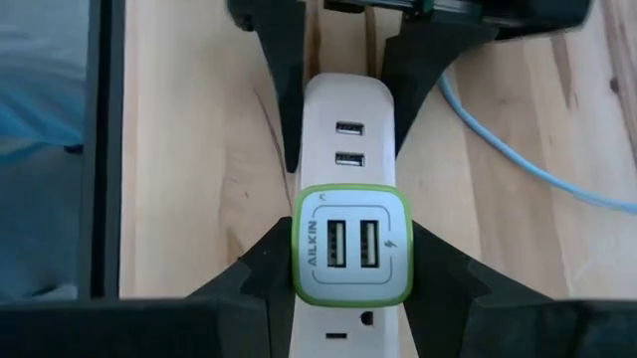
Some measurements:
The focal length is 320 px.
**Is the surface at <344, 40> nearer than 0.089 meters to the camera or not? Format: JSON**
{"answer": false}

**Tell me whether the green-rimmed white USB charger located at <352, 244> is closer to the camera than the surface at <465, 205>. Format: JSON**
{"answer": true}

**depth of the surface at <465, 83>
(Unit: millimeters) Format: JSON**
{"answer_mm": 188}

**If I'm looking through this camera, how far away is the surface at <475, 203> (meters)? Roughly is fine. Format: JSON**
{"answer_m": 0.18}

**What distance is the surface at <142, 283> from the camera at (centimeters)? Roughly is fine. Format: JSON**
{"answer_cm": 16}

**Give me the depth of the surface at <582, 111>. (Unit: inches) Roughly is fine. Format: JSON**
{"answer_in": 8}

